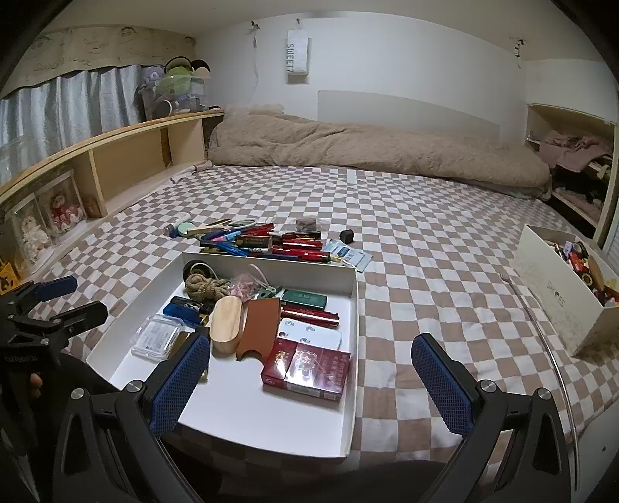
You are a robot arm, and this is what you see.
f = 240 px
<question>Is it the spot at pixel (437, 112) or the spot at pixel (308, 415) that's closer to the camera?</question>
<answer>The spot at pixel (308, 415)</answer>
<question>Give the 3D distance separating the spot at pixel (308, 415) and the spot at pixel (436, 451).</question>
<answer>14.7 cm</answer>
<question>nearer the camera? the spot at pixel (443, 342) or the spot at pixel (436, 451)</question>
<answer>The spot at pixel (436, 451)</answer>
